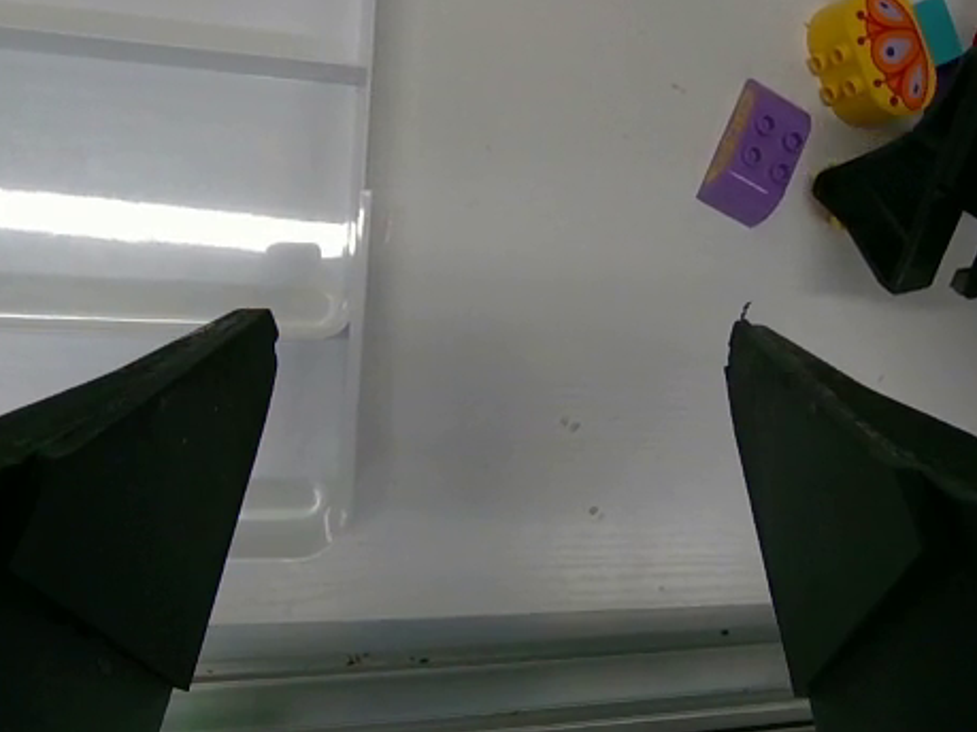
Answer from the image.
If the picture stays fixed, which way must the frame move to put the yellow lego brick at (873,69) in the centre, right or left? Return JSON.
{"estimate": "right"}
Bucketing x into two bins where bin 0 is the left half, which does the purple brick at (765,139) fall in, column 0 or column 1? Return JSON.
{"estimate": "column 1"}
